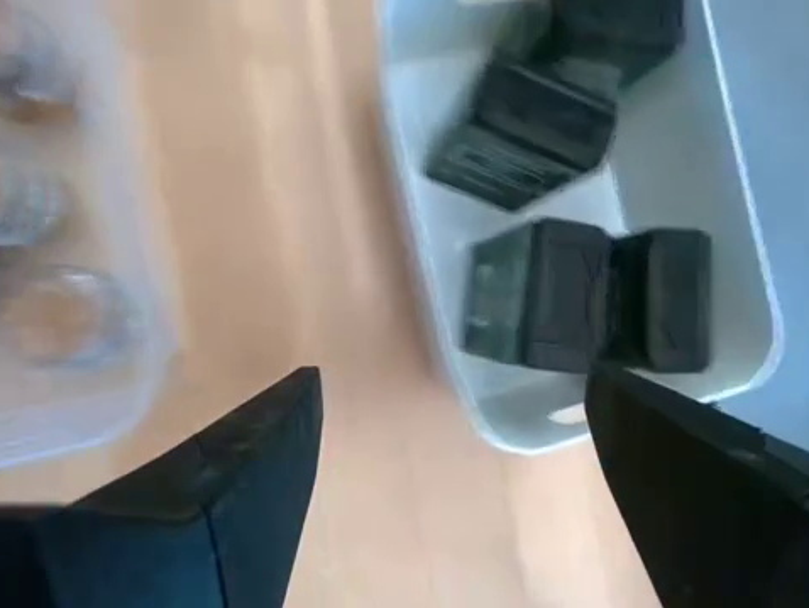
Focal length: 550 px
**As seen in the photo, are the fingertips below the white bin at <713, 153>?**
Yes.

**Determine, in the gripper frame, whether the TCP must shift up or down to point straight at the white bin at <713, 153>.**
Move the gripper up.

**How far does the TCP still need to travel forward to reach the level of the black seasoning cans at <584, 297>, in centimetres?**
10.5 centimetres more.

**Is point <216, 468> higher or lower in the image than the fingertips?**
Point <216, 468> is lower in the image.

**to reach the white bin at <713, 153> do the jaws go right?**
Yes.

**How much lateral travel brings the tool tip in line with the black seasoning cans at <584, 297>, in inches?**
Estimate: 2.4 inches right.

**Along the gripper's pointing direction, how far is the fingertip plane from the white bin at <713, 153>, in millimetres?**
Approx. 145 millimetres.

